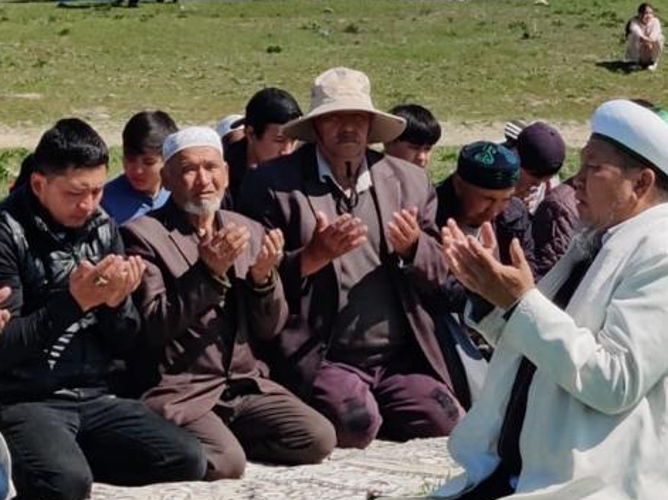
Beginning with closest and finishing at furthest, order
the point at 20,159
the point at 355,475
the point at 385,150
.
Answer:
1. the point at 355,475
2. the point at 385,150
3. the point at 20,159

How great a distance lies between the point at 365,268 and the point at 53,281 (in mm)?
1507

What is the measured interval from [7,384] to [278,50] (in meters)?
19.4

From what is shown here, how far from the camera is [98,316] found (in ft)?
22.1

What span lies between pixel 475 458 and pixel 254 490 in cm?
136

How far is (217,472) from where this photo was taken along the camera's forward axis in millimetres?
6769

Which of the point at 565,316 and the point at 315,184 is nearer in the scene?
the point at 565,316

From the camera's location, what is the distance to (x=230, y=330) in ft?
23.6

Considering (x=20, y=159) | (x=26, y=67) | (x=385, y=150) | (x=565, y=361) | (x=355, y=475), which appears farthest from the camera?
(x=26, y=67)

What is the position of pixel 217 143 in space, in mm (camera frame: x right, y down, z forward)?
(-444, -409, 6987)

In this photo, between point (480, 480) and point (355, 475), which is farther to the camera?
point (355, 475)

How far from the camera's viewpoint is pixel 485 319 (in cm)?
558

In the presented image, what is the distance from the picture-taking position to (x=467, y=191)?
780 centimetres

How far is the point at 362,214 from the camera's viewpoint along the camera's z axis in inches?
301

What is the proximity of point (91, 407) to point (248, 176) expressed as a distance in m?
1.46

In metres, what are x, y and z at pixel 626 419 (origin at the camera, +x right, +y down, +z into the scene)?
(0.83, 0.49, 5.12)

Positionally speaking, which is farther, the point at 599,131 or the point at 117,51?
the point at 117,51

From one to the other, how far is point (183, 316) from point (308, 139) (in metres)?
1.34

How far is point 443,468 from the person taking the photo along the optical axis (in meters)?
6.90

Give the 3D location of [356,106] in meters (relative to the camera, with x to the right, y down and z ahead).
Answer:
(0.10, -0.60, 7.57)

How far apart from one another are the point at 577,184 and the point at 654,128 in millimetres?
407

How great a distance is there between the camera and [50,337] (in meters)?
6.51

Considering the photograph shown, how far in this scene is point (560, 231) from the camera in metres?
8.36
